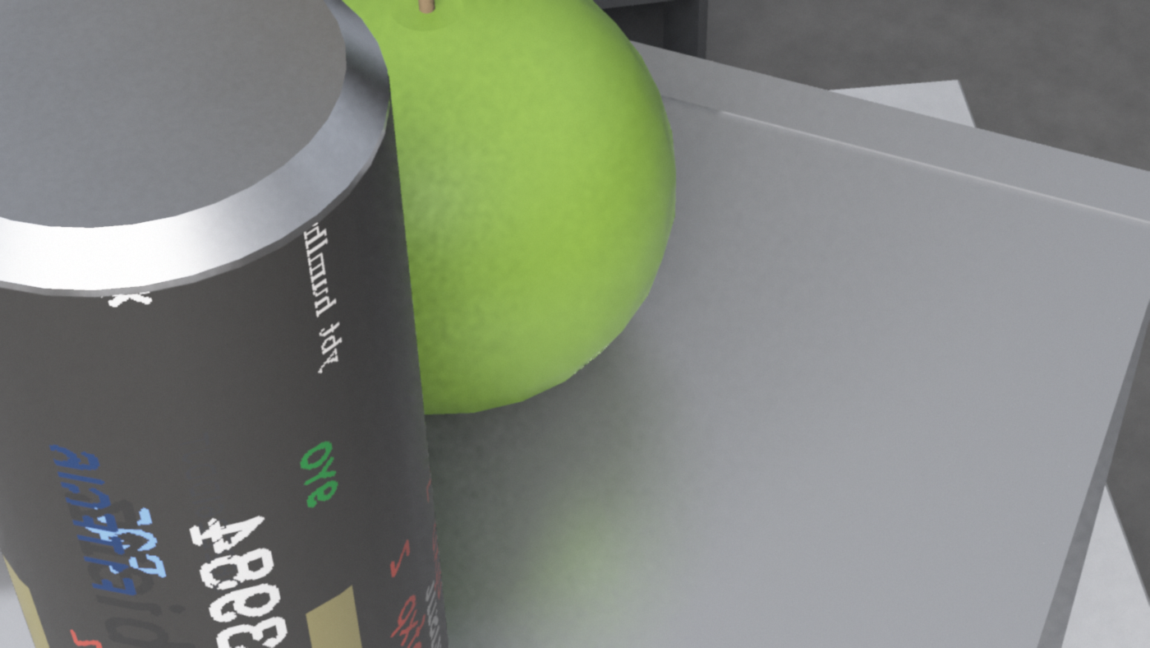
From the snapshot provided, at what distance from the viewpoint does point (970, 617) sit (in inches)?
12.70

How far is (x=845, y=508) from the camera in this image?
1.109 ft

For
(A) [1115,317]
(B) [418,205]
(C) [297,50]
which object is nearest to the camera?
(C) [297,50]

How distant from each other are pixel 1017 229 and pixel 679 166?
0.212 feet

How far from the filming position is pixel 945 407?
35.3 centimetres

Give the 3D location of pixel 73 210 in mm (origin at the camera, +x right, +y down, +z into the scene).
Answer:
(-47, -11, 194)

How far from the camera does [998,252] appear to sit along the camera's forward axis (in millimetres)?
379

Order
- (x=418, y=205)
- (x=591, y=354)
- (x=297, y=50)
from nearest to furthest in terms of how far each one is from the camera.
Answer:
(x=297, y=50)
(x=418, y=205)
(x=591, y=354)

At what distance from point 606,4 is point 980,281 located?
1923 millimetres

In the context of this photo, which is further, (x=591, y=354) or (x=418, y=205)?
(x=591, y=354)

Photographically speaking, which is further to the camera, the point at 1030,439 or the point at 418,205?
the point at 1030,439

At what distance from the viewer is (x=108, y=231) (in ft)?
0.63

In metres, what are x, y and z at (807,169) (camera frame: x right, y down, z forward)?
(0.045, -0.030, 0.395)

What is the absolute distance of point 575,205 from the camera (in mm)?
310

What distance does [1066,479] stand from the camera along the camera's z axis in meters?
0.34

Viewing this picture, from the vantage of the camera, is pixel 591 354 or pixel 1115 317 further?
pixel 1115 317

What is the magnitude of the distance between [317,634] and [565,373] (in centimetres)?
10.2

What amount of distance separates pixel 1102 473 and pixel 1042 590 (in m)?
0.08

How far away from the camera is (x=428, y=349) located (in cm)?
31.4

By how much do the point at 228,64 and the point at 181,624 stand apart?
0.211ft

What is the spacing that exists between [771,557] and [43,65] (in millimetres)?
162

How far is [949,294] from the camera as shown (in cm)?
37.1

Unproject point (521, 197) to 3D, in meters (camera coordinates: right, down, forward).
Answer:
(-0.008, -0.019, 0.306)
